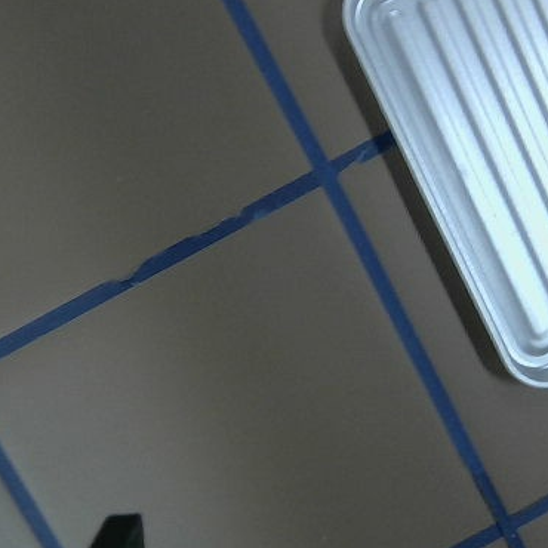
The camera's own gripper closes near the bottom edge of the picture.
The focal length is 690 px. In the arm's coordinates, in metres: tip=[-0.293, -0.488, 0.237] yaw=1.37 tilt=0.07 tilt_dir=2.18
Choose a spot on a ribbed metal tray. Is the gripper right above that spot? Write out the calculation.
Ribbed metal tray: at (496, 34)
Spot straight below the gripper: (299, 352)
Offset right in the image: about 0.115 m
Offset up in the image: about 0.178 m
Image right, in the arm's axes = (cos(yaw), sin(yaw)) = (cos(1.37), sin(1.37)) = (0.199, 0.980)
Image up, in the arm's axes = (-sin(yaw), cos(yaw)) = (-0.980, 0.199)
Move = offset right * image right + offset up * image up = 0.115 * (0.199, 0.980) + 0.178 * (-0.980, 0.199) = (-0.152, 0.148) m
New position = tip + move = (-0.293, -0.488) + (-0.152, 0.148) = (-0.445, -0.340) m
Length of the move = sqrt((-0.152)^2 + 0.148^2) = 0.212 m
Lined up (within 0.02 m)? 0.212 >= 0.02, so no
